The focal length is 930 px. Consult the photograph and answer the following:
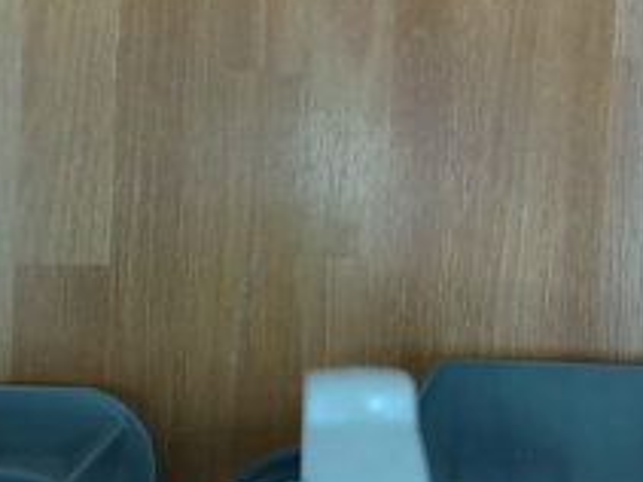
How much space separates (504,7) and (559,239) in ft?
0.23

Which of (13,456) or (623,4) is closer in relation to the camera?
(13,456)

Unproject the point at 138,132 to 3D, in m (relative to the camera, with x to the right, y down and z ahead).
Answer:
(-0.054, -0.032, 0.272)

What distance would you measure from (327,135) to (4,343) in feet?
0.37

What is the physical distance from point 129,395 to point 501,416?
107mm

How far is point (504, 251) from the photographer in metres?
0.28

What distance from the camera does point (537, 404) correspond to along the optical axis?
0.865 feet

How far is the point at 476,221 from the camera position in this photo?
283mm

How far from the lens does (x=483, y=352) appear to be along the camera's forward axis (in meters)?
0.28

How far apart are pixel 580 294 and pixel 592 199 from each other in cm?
2.9

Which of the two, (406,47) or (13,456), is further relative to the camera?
(406,47)

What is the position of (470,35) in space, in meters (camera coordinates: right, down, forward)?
(0.045, -0.062, 0.282)

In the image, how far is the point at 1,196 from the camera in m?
0.27

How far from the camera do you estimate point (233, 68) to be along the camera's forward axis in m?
0.28

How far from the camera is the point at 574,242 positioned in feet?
0.94

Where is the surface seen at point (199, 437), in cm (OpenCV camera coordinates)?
(-3.6, 5.8, 27.4)

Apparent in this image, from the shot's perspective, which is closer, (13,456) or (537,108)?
(13,456)

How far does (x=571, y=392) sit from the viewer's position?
0.27m

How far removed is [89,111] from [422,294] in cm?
11.2

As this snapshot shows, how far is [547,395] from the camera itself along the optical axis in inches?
10.39
